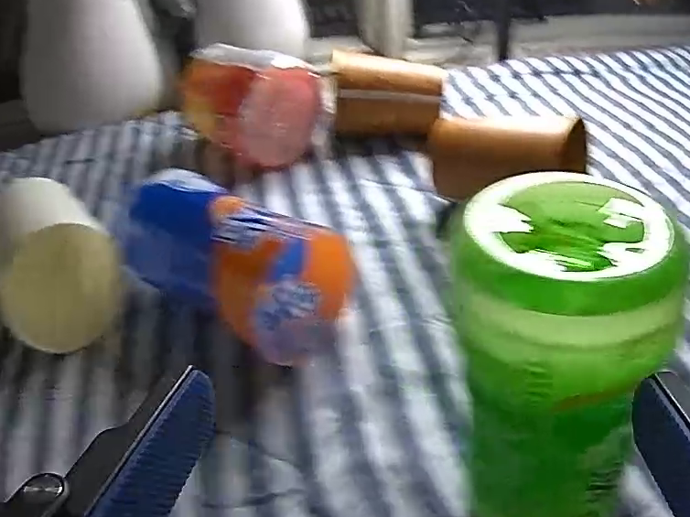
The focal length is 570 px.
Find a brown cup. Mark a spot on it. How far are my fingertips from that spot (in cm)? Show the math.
Where the fingertips would meet: pixel (423, 358), depth ≈ 13.1 cm
Brown cup: pixel (474, 151), depth ≈ 32.1 cm
Ahead = object depth − fingertip depth = 32.1 − 13.1 = 19.0 cm
Right of the fingertips ≈ 2.9 cm
Down from the fingertips ≈ -6.9 cm
Distance = √(ahead² + right² + down²) = √(19.0² + 2.9² + (-6.9)²) = 20.4 cm
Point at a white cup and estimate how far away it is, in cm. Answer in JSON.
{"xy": [52, 258], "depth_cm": 23.2}
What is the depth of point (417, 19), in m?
0.663
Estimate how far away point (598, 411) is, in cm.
13.0
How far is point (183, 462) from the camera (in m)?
0.097
